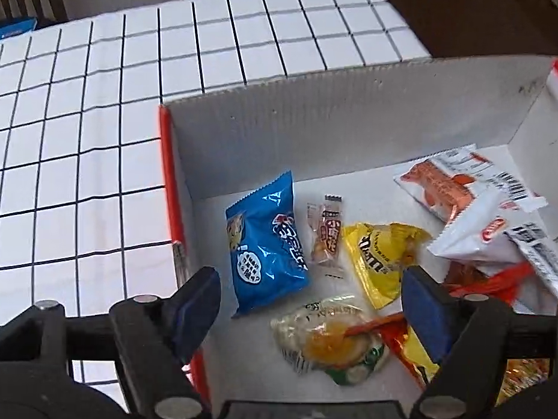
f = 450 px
The camera's distance to the white grid cloth at column 17, row 154 comes out to 34.4 centimeters.
End to end, the blue cookie packet at column 267, row 262 spans about 7.1 centimeters.
The breadth of the blue cookie packet at column 267, row 262 is about 4.5 centimeters.
